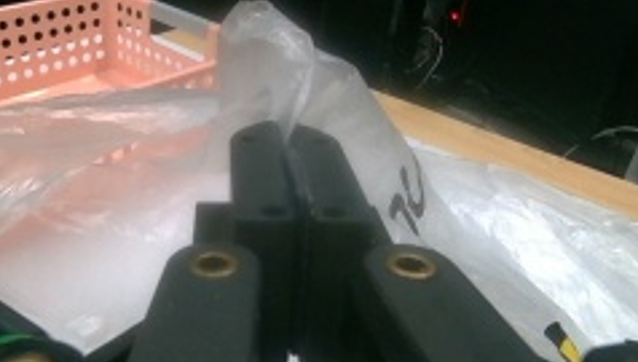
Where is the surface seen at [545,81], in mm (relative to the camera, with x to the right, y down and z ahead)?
(655, -295, 1815)

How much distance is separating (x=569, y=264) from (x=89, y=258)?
280mm

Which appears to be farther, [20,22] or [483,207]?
[20,22]

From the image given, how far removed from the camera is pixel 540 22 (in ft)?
5.88

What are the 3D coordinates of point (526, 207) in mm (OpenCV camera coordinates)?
(138, 18, 422)

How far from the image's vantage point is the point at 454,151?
0.51 meters

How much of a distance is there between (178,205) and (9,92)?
0.24 m

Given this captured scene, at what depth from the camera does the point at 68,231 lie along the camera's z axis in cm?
33.6

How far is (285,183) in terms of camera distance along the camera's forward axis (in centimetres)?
9.0

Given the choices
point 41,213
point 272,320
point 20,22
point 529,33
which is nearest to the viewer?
point 272,320

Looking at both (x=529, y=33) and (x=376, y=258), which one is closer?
(x=376, y=258)

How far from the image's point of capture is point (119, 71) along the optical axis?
21.31 inches

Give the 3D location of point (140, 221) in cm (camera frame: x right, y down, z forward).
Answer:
(-11.1, 2.5, 35.2)

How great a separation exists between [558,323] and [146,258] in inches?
8.74

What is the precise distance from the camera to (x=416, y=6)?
1921 millimetres

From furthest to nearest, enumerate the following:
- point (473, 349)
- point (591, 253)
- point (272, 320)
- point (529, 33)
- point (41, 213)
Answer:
point (529, 33) → point (591, 253) → point (41, 213) → point (272, 320) → point (473, 349)

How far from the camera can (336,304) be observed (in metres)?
0.08

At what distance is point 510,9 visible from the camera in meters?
1.86

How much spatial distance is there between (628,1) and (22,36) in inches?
61.11

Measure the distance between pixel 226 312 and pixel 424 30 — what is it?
198.4 cm

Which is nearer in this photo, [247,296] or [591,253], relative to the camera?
[247,296]

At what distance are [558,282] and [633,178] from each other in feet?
4.66

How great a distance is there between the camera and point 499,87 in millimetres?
1950
